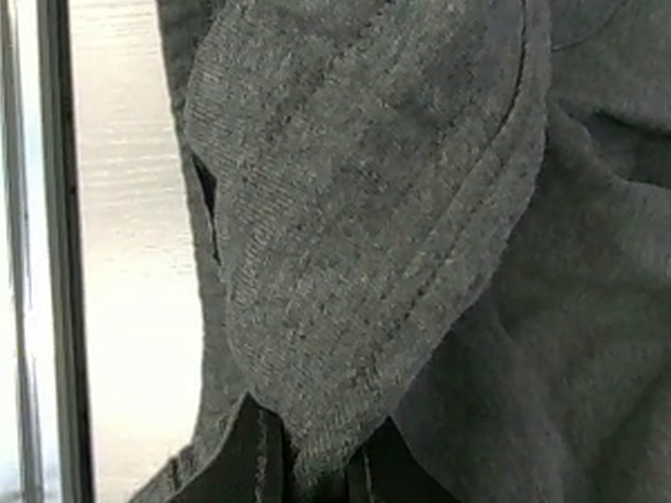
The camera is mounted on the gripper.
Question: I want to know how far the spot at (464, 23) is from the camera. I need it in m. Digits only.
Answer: 0.124

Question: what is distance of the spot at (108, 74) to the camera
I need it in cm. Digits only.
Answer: 40.0

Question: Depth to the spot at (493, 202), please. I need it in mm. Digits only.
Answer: 125

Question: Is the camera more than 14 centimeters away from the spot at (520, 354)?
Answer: Yes.

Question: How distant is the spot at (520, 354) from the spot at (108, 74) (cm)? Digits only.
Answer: 22.0

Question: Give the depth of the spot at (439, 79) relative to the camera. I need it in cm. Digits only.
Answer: 12.3

